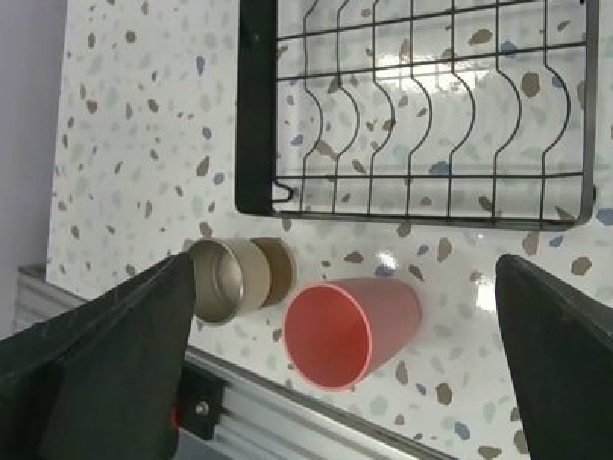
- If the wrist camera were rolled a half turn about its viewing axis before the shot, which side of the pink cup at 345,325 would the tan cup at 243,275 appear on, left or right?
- right
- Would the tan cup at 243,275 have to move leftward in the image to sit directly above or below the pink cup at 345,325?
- no
